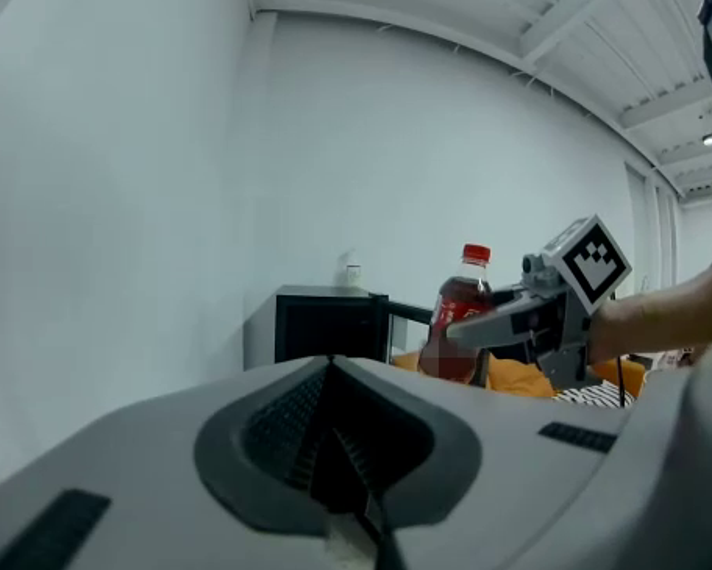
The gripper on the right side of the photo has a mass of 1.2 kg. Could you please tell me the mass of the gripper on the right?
The gripper on the right has a mass of 1.2 kg.
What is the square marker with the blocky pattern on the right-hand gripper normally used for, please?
It is normally used to help a camera track position and orientation.
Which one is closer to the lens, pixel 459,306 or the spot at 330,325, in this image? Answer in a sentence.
Comparing pixel 459,306 with the spot at 330,325, the nearer to the camera is pixel 459,306.
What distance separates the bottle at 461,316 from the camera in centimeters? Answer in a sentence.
The camera sees the bottle at 461,316 at a depth of 23.1 cm.
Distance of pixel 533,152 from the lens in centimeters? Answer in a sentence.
From the viewpoint of this photo, pixel 533,152 is 143.1 cm away.
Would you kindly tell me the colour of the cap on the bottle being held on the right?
The cap is red.
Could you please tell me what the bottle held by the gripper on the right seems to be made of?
Clear plastic
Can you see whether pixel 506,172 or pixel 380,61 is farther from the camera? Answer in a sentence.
Of pixel 506,172 and pixel 380,61, the more distant from the viewpoint is pixel 506,172.
